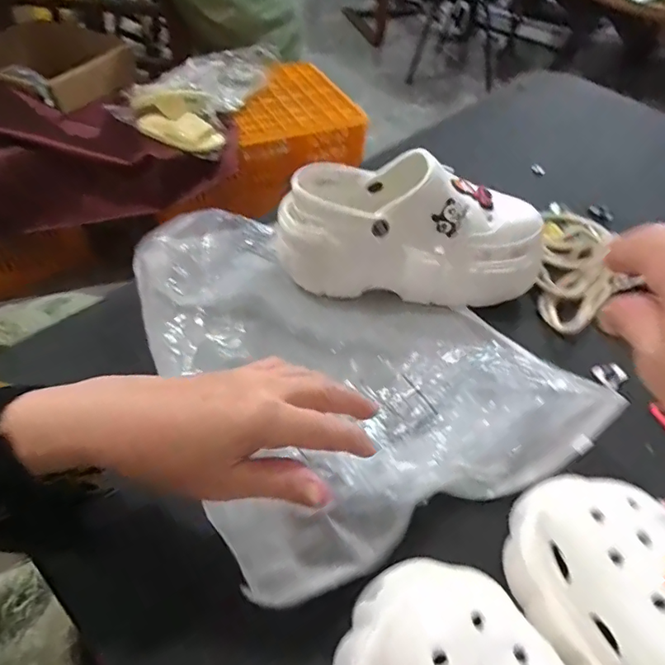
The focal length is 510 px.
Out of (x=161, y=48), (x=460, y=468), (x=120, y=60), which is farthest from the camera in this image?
(x=161, y=48)

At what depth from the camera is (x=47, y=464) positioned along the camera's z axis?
0.823ft

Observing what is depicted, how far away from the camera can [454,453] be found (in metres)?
0.371

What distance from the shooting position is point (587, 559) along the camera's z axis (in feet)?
0.938

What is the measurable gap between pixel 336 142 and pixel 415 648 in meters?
1.487

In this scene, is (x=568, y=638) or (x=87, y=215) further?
(x=87, y=215)

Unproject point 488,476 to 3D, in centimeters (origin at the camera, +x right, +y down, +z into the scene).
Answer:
(11.2, 10.3, 36.7)

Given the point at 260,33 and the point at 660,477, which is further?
the point at 260,33

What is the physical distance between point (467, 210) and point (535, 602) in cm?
30.7

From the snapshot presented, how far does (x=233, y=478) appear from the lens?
25.8 centimetres

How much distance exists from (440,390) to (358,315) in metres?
0.126

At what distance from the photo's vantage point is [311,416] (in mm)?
269

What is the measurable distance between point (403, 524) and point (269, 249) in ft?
0.940

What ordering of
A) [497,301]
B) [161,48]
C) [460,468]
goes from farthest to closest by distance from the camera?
[161,48] > [497,301] > [460,468]

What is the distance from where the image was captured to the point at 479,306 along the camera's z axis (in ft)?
1.663

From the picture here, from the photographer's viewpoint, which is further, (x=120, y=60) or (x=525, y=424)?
(x=120, y=60)

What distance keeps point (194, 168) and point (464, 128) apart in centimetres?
92.3

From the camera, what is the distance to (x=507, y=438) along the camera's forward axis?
0.373 m

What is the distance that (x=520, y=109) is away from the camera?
79.7cm

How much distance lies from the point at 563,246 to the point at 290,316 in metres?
0.307

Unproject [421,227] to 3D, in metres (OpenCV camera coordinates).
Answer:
(0.079, -0.094, 0.458)

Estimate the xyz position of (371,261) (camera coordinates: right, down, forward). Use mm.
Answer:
(36, -66, 478)

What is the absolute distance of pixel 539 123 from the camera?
2.646 ft
